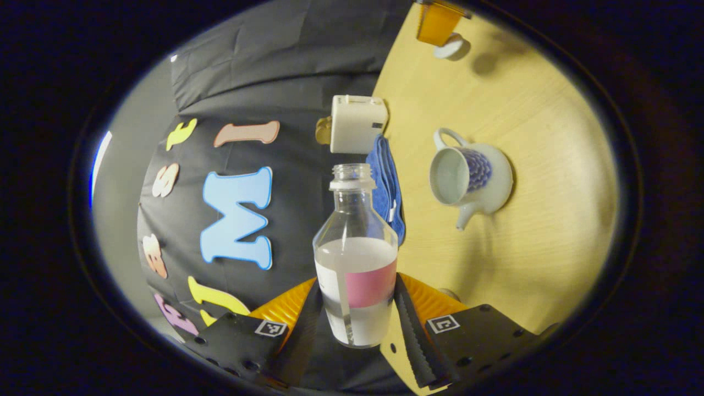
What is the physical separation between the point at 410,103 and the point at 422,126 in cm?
10.0

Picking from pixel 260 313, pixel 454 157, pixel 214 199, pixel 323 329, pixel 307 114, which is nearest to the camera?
pixel 260 313

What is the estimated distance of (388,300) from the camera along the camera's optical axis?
11.1cm

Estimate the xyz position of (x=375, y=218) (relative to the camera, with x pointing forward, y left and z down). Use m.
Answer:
(0.114, -0.015, 0.013)

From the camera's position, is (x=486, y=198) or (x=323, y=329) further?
(x=323, y=329)

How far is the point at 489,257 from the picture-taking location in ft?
0.51

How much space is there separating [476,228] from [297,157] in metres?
0.64

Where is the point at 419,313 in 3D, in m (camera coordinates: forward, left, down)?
(0.074, -0.038, 0.072)

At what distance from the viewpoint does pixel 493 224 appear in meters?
0.16

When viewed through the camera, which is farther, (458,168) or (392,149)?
(392,149)

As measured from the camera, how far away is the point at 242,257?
50.8 centimetres

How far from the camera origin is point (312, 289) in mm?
114

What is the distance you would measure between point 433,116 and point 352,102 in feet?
0.99

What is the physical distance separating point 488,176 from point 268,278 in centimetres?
65.1

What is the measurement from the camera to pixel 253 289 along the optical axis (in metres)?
0.48

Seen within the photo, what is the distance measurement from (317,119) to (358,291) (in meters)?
0.81

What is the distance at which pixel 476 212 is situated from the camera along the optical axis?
0.14 meters

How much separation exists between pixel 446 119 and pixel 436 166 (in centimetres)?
15.2

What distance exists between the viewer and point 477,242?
0.18m

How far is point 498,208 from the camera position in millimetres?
133

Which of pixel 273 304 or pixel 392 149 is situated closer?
pixel 273 304

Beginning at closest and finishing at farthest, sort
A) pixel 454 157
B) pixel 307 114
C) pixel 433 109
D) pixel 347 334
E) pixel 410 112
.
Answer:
pixel 347 334 < pixel 454 157 < pixel 433 109 < pixel 410 112 < pixel 307 114

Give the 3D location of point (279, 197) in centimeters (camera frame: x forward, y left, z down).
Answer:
(59.4, 26.2, -1.5)
